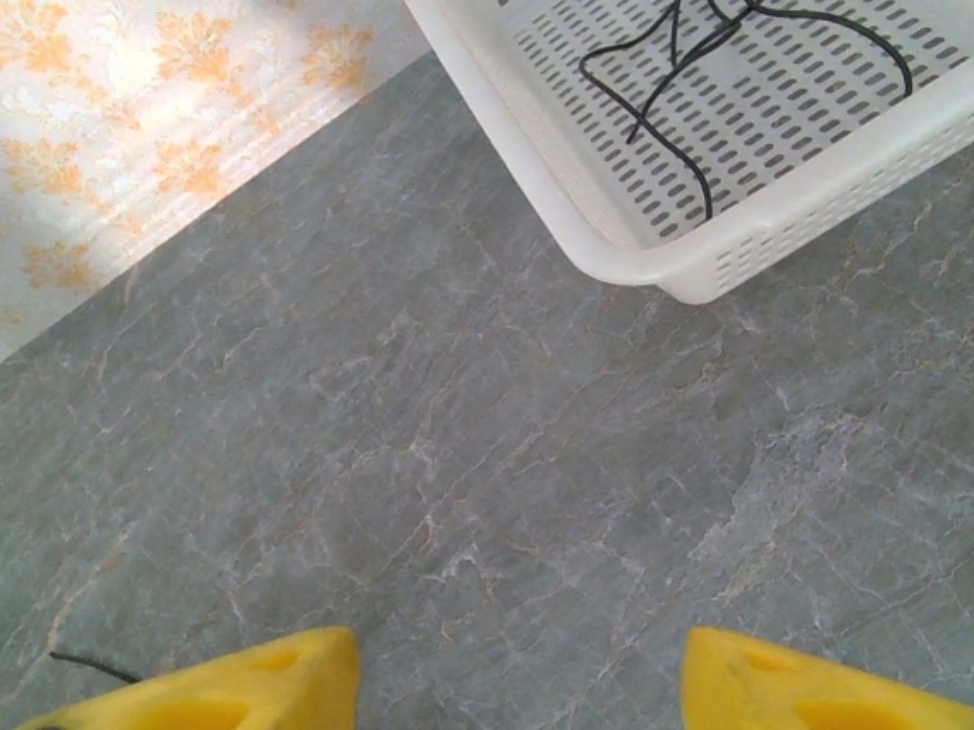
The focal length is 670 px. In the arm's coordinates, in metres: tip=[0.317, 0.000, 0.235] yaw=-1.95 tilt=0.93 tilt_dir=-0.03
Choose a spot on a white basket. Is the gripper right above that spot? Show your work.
White basket: pixel (650, 258)
Spot straight below the gripper: (743, 679)
Offset right in the image ≈ 0.001 m
Offset up in the image ≈ 0.139 m
Image right, in the arm's axes = (cos(yaw), sin(yaw)) = (cos(-1.95), sin(-1.95)) = (-0.370, -0.929)
Image up, in the arm's axes = (-sin(yaw), cos(yaw)) = (0.929, -0.370)
Move = offset right × image right + offset up × image up = 0.001 × (-0.370, -0.929) + 0.139 × (0.929, -0.370) = (0.129, -0.052) m
Goal = tip + move = (0.317, 0.000) + (0.129, -0.052) = (0.446, -0.052) m
Length of the move = √(0.129² + (-0.052)²) = 0.139 m
Lined up (within 0.02 m)? 0.139 ≥ 0.02, so no
